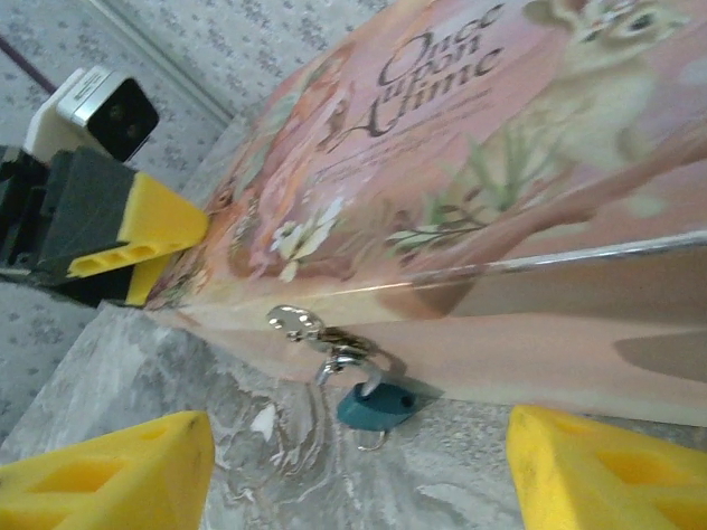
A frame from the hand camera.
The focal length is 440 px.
> I'm wondering how far the blue padlock seen at 376,407 is from the surface at 103,72. (Unit: m) Roughly is fine.
0.23 metres
> Tell me which of the blue padlock seen at 376,407 and the surface at 103,72 sits nearer to the lens.
the blue padlock seen at 376,407
> Work out whether the surface at 661,221 or the surface at 522,428 is the more distant one.
the surface at 522,428
> the depth at the surface at 134,502 (m)? Roughly is fine.
0.06 metres
> How far does the surface at 453,71 lie from the point of view of this shot (m)? Roughly is fine.
0.13 metres
> what's the gap in depth from the surface at 480,197 to the surface at 310,316
(Unit: m) Roughly is fine.
0.04 metres
